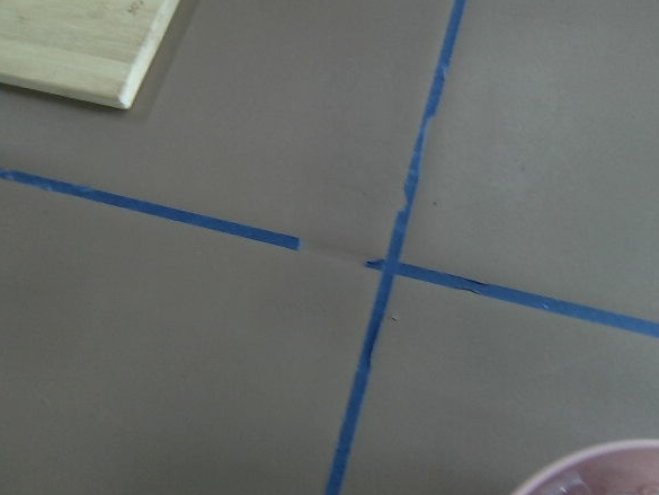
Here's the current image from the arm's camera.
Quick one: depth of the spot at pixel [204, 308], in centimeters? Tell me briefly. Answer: Roughly 39.6 cm from the viewpoint.
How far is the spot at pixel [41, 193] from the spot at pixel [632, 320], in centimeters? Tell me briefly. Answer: About 47.3 cm apart.
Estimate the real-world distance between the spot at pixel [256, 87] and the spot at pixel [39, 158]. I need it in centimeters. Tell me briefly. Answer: 19.8 cm
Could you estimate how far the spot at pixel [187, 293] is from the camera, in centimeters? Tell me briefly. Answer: 40.2 cm from the camera.
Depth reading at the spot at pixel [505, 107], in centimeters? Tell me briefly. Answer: 42.1 cm, roughly.
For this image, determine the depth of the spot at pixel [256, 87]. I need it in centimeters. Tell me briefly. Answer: The depth is 45.5 cm.
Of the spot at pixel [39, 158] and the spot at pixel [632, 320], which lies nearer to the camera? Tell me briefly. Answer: The spot at pixel [632, 320], I think.
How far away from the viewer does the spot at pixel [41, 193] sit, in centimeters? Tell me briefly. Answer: Maybe 44.5 cm.
